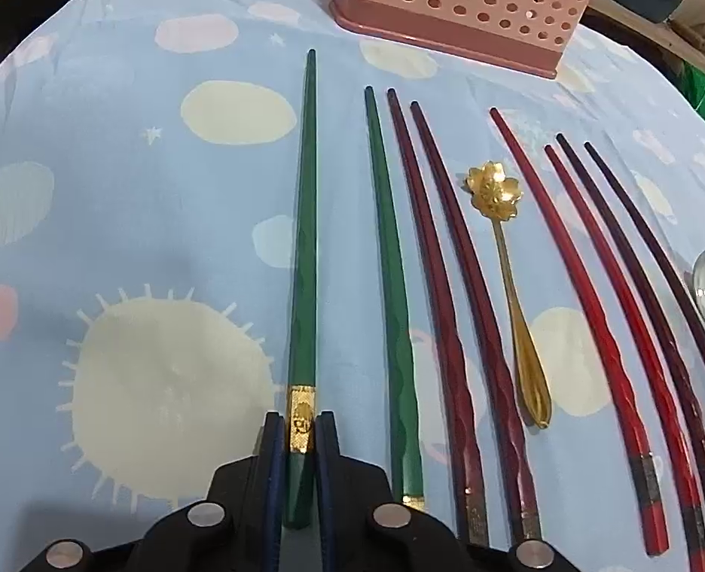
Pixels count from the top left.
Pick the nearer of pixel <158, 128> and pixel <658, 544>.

Out of pixel <158, 128> and pixel <658, 544>, closest to the camera is pixel <658, 544>.

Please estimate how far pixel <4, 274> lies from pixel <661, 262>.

As the crow flies, pixel <4, 274> to pixel <661, 262> is 30.4 centimetres.

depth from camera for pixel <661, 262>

Along the camera's viewing axis, pixel <661, 262> is 21.5 centimetres out.

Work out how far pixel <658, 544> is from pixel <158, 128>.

The distance separating pixel <658, 544> and pixel <158, 128> is roughly 26.3 centimetres.

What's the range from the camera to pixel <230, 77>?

The distance between the camera and pixel <230, 77> comes out to 21.3 centimetres.

